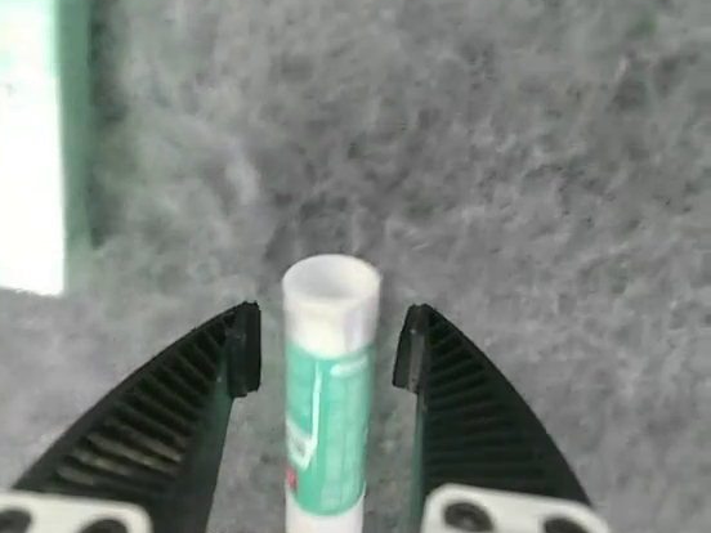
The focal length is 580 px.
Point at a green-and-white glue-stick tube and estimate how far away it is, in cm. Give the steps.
Pixel: (329, 395)
Edges: (286, 395), (370, 395)
Apparent size = 370 - 286 = 84 px
True size ≈ 1.9 cm
Distance from the camera = focal length · true size / apparent size = 580 · 1.9 / 84 = 13.1 cm
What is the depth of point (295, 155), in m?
0.12
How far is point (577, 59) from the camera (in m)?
0.11
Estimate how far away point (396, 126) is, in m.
0.12
